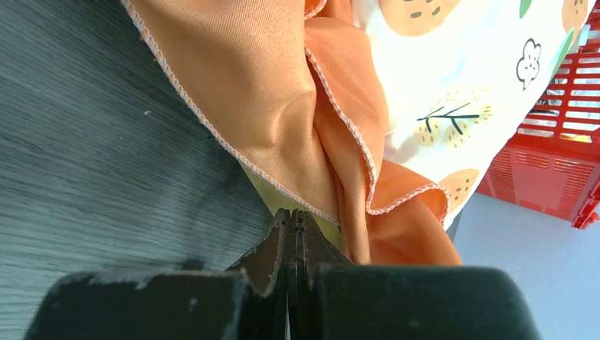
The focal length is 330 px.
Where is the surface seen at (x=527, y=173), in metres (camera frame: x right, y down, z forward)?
(0.391, 0.007, 0.561)

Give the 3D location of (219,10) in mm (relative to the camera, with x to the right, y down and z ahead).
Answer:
(-21, -41, 86)

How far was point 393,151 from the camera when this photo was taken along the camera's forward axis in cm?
15.6

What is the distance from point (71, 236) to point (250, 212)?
0.383ft

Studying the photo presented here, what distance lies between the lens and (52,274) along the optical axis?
0.152 metres

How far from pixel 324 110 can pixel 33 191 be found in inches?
5.09

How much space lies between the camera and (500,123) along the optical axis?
6.47 inches

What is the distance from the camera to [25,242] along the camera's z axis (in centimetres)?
14.2

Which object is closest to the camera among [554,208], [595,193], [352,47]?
[352,47]

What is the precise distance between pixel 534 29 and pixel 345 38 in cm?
11.0

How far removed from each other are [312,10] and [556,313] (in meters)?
0.882

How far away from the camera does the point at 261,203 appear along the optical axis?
0.255 meters

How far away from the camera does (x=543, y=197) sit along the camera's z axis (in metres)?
0.645

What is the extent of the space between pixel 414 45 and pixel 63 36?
146mm

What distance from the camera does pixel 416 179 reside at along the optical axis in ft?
0.459

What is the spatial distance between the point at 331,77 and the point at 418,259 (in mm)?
81

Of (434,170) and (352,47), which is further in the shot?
(434,170)

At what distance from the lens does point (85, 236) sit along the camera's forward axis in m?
0.160

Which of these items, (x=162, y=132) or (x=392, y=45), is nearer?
(x=392, y=45)

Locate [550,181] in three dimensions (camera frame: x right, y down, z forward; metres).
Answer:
(0.424, 0.020, 0.552)

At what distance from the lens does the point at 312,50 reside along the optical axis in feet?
0.349

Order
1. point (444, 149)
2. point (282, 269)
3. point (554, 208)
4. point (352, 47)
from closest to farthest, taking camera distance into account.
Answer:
point (282, 269) < point (352, 47) < point (444, 149) < point (554, 208)

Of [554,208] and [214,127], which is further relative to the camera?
[554,208]
